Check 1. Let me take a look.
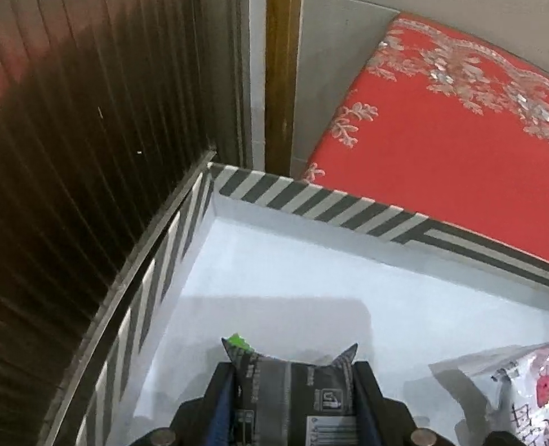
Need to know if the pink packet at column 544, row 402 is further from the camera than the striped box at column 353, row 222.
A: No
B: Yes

A

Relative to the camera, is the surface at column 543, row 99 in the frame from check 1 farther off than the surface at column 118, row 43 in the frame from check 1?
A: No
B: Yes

B

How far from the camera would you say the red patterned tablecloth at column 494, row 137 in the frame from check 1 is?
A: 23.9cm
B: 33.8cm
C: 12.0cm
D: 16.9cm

A

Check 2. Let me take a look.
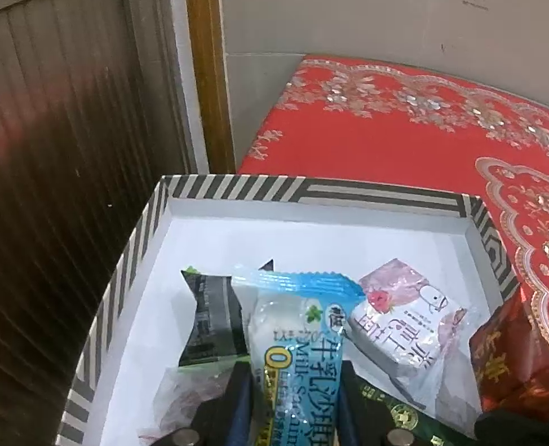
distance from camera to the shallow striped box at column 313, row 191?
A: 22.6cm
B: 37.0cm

A

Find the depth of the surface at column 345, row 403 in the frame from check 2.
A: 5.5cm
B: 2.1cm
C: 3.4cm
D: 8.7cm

D

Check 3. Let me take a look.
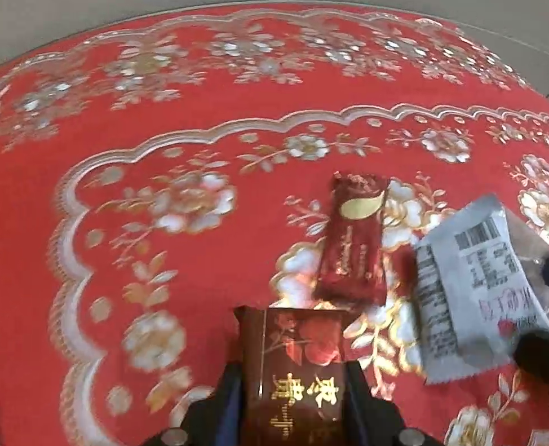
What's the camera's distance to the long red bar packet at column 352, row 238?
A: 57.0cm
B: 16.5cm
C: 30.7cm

B

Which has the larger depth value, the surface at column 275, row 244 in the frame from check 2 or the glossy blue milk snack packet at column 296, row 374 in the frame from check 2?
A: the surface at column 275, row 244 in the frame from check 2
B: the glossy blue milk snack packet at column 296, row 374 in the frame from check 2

A

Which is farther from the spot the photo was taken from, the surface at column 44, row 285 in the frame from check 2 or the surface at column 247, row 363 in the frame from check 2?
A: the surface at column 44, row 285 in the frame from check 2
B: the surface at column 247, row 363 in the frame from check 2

A

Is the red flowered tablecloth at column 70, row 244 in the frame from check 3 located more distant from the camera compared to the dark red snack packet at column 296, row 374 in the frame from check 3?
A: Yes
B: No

A

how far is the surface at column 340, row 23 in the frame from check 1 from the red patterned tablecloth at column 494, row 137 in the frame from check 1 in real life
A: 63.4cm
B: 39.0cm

B

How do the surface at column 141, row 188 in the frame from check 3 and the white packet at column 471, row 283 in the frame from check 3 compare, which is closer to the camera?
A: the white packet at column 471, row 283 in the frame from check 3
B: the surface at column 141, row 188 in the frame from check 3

A

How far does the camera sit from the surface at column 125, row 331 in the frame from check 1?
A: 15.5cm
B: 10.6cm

B

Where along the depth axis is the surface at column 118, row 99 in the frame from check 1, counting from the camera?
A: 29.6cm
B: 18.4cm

A

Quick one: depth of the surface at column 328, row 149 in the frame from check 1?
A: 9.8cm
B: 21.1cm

B

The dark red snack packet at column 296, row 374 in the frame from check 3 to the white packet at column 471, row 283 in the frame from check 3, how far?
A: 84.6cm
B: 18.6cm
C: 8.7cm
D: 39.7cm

C

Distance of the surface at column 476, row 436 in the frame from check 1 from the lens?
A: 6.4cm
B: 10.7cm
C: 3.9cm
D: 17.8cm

B

